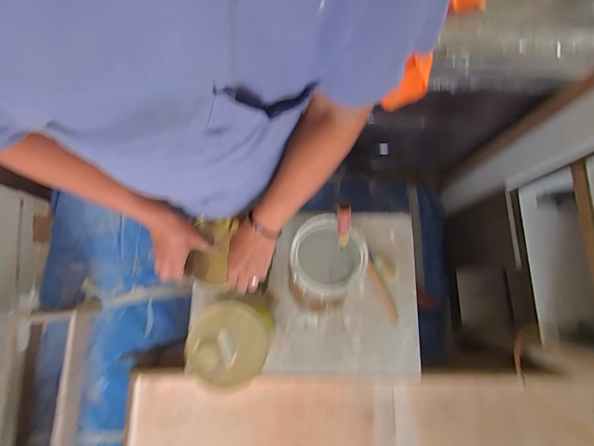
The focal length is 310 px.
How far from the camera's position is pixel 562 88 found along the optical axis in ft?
2.55

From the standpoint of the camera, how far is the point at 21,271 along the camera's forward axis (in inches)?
49.85

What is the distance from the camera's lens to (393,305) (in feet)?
2.67

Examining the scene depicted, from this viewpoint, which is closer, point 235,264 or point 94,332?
point 235,264

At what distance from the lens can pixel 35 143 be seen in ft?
1.20

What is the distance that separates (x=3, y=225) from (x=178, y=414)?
3.510 ft

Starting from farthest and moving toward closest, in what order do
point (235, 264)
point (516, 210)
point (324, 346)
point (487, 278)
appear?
point (487, 278)
point (516, 210)
point (324, 346)
point (235, 264)

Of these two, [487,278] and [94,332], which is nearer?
[487,278]

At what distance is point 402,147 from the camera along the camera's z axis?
1.38 metres

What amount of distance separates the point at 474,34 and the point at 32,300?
6.175 ft

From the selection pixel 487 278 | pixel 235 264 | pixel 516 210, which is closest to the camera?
pixel 235 264

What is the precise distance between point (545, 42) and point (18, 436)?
2177 millimetres

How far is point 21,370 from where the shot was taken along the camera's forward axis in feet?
4.10

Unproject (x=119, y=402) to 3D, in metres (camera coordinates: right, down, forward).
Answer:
(-0.731, 0.736, 1.262)

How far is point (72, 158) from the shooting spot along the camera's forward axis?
1.300 ft

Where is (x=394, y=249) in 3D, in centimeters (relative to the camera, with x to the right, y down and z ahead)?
(27.0, 7.3, 84.6)

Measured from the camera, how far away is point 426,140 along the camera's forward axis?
1329mm

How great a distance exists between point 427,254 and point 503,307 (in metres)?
0.33

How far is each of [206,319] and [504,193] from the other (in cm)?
93.3

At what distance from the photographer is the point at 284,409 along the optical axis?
884 millimetres

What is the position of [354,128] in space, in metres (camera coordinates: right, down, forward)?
(0.072, -0.118, 0.383)

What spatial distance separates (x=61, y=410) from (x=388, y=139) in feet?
5.49

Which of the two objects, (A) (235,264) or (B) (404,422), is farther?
(B) (404,422)
